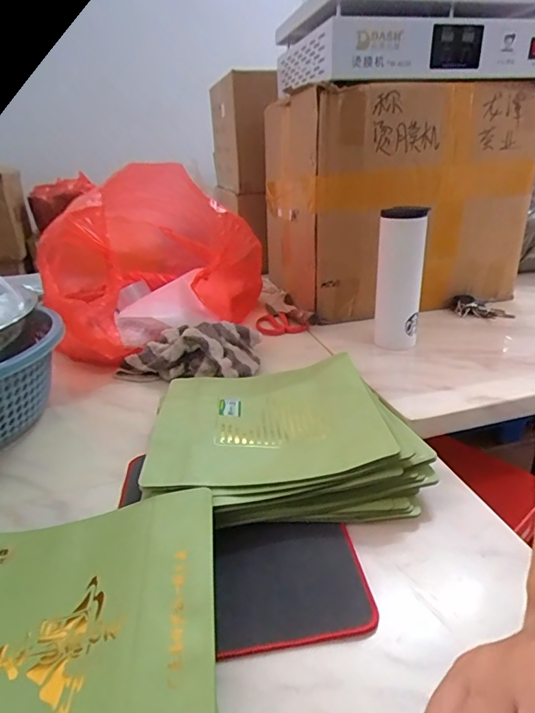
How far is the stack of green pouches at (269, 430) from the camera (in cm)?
50.5
